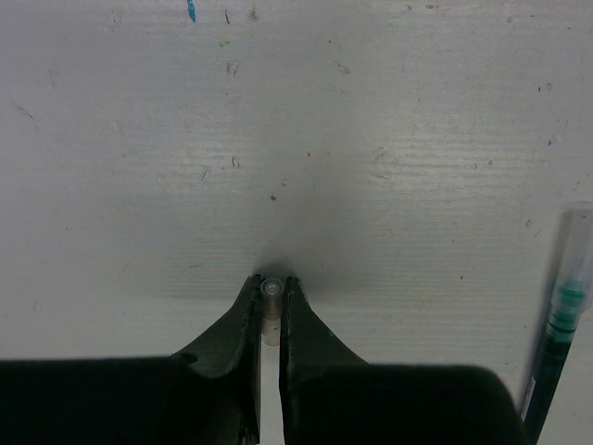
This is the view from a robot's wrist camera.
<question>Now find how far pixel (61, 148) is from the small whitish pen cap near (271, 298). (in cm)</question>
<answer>9.3 centimeters or so.</answer>
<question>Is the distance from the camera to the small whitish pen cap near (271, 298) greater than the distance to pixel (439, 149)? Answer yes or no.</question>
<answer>yes</answer>
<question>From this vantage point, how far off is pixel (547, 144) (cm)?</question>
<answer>I'd say 11.8 centimeters.</answer>
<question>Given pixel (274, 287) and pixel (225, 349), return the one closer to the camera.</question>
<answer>Pixel (225, 349) sits closer.</answer>
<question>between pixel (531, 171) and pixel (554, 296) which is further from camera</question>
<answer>It would be pixel (554, 296).</answer>
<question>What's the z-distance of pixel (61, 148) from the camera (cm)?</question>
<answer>That's 12.7 centimeters.</answer>
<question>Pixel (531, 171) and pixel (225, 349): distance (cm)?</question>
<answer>About 11.4 centimeters, straight-line.</answer>
